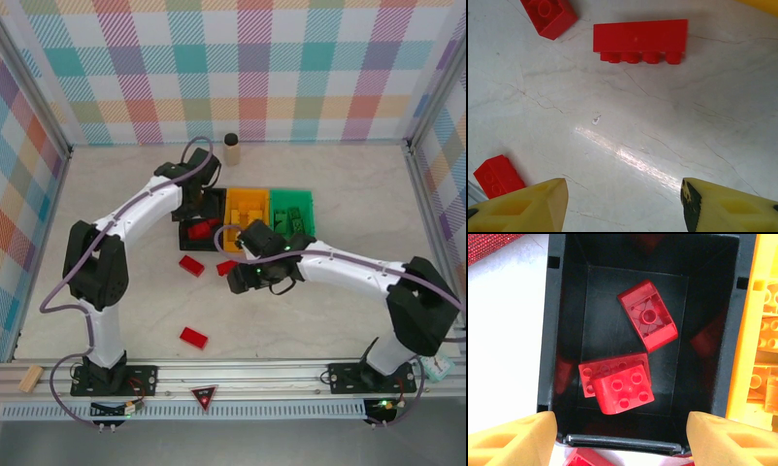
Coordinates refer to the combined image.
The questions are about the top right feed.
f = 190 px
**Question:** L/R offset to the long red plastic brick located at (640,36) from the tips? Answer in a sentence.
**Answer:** Lining my fingers up with the long red plastic brick located at (640,36) takes a sideways move of 1.1 cm to the right.

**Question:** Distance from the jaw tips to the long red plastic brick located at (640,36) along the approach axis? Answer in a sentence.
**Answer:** Along the gripper's pointing direction, the long red plastic brick located at (640,36) lies ahead of the fingertips by 6.7 cm.

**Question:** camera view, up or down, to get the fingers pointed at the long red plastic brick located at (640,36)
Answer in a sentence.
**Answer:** To face the long red plastic brick located at (640,36) head-on, the arm should shift in its camera frame up.

